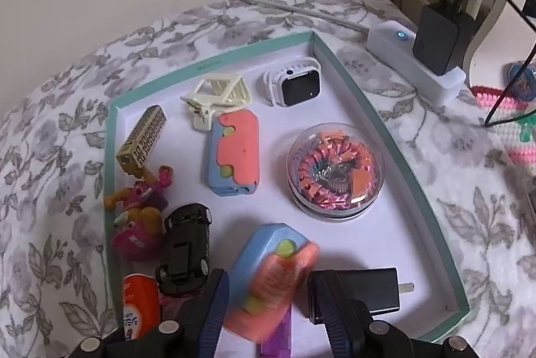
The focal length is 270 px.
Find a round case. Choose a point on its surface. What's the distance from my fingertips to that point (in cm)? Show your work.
Where the fingertips would meet: at (273, 279), depth ≈ 12.9 cm
Round case: at (332, 167), depth ≈ 18.0 cm
Ahead = object depth − fingertip depth = 18.0 − 12.9 = 5.1 cm
Right of the fingertips ≈ 4.1 cm
Down from the fingertips ≈ -6.1 cm
Straight-line distance = √(ahead² + right² + down²) = √(5.1² + 4.1² + (-6.1)²) = 8.9 cm
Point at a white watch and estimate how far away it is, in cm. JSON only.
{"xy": [295, 84], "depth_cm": 21.4}
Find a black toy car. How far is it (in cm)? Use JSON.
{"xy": [184, 247], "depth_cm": 16.7}
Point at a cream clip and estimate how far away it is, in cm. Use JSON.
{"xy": [217, 92], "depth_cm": 21.4}
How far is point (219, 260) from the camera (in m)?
0.191
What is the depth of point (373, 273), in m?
0.140
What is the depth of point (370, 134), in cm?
20.9
